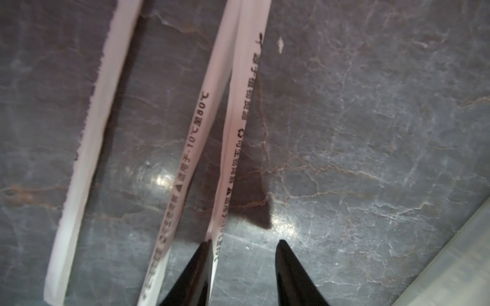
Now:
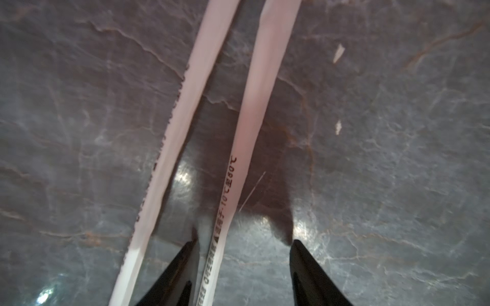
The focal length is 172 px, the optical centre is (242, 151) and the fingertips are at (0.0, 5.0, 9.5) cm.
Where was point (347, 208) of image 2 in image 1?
[301, 138]
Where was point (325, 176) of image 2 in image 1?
[274, 101]
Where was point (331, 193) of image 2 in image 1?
[283, 121]
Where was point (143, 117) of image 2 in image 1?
[67, 36]
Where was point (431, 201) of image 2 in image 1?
[380, 126]
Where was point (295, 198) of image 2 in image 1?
[247, 129]
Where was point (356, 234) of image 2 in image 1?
[314, 167]
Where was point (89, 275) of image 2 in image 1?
[23, 243]
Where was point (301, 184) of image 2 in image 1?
[252, 112]
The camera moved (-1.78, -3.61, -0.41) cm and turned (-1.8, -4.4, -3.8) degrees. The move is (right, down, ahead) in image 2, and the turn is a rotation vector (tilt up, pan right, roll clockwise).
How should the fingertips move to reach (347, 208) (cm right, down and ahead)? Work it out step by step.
In image 1: (301, 138)
Lens distortion: small
Without the rotation = (301, 138) rotated by (1.8, 4.4, 3.8) degrees = (317, 137)
Parallax in y = 137 - 208 = -71 px
Pixels from centre = 137 - 151 = -14 px
Depth = (focal length * move down - pixels from centre * move ahead) / parallax = (172 * (-3.61) - (-14) * (-0.41)) / (-71) = (-620.92 - 5.74) / (-71) = -626.66 / (-71) = 8.8 cm
Right of the camera: about 5.4 cm
Down from the camera: about 2.7 cm
Offset = (right, down, depth) - fingertips = (5.4, 2.7, 8.8) - (0.0, 5.0, 9.5) = (5.4, -2.3, -0.7) cm
Would the fingertips close on that exact spot? no
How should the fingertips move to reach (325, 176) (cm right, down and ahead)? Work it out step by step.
In image 1: (274, 101)
Lens distortion: small
Without the rotation = (274, 101) rotated by (1.8, 4.4, 3.8) degrees = (292, 97)
Parallax in y = 97 - 176 = -79 px
Pixels from centre = 97 - 151 = -54 px
Depth = (focal length * move down - pixels from centre * move ahead) / parallax = (172 * (-3.61) - (-54) * (-0.41)) / (-79) = (-620.92 - 22.14) / (-79) = -643.06 / (-79) = 8.1 cm
Right of the camera = (x - centre x) * depth / focal length = (325 - 242) * 8.1 / 172 = 3.9 cm
Down from the camera = (y - centre y) * depth / focal length = (176 - 151) * 8.1 / 172 = 1.2 cm
Offset = (right, down, depth) - fingertips = (3.9, 1.2, 8.1) - (0.0, 5.0, 9.5) = (3.9, -3.8, -1.4) cm
Would the fingertips close on that exact spot? no
